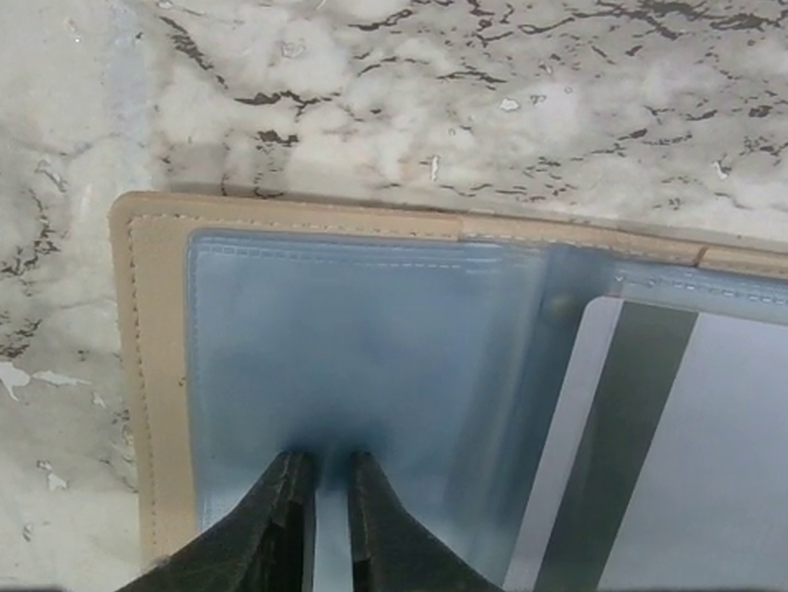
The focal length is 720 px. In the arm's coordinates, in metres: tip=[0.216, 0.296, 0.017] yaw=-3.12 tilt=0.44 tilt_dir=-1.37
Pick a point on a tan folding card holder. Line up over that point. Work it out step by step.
Tan folding card holder: pixel (154, 220)
Going straight down, the gripper lands at: (332, 457)
Gap right in the picture ≈ -0.031 m
Gap up in the picture ≈ 0.051 m
Picture right, in the arm's axes = (cos(yaw), sin(yaw)) = (cos(-3.12), sin(-3.12)) = (-1.000, -0.022)
Picture up, in the arm's axes = (-sin(yaw), cos(yaw)) = (0.022, -1.000)
Move = gap right · picture right + gap up · picture up = -0.031 · (-1.000, -0.022) + 0.051 · (0.022, -1.000) = (0.032, -0.050) m
New position = tip + move = (0.216, 0.296) + (0.032, -0.050) = (0.248, 0.246) m
Length of the move = √(0.032² + (-0.050)²) = 0.059 m
Already lined up (within 0.02 m)? 0.059 ≥ 0.02, so no
